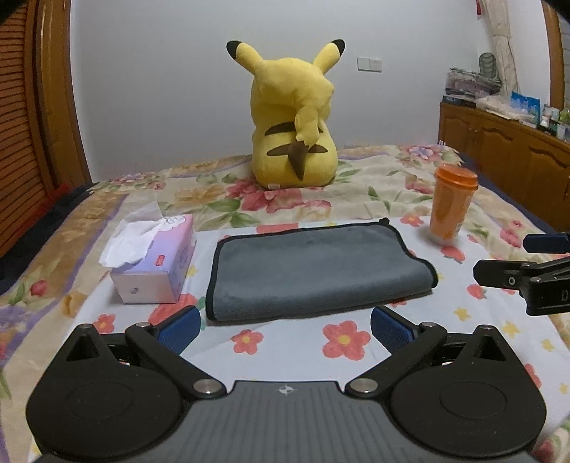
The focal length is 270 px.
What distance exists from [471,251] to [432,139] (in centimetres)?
164.9

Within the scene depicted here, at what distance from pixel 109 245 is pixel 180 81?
4.659 ft

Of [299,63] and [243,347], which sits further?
[299,63]

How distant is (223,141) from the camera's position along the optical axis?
1509mm

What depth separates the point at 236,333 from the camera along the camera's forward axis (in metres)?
0.279

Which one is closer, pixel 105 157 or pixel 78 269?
pixel 78 269

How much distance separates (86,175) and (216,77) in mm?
1080

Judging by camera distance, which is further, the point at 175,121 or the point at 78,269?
the point at 175,121

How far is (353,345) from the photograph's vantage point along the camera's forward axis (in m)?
0.263

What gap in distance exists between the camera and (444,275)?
34.7 centimetres

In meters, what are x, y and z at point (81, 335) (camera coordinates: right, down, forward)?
(-0.077, 0.033, 0.072)

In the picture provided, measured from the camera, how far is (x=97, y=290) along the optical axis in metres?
0.332

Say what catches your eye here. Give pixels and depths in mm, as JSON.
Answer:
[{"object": "yellow plush toy", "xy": [296, 121], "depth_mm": 567}, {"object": "grey towel", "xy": [314, 267], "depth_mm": 356}, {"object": "tissue box", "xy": [157, 264], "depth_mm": 300}]

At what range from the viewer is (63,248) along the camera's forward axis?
42.4 centimetres

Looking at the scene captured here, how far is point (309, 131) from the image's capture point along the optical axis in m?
0.573

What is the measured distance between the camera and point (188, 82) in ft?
4.161

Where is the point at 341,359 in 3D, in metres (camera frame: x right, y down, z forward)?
(0.054, 0.114, 0.250)

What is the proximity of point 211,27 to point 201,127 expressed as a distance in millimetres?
651
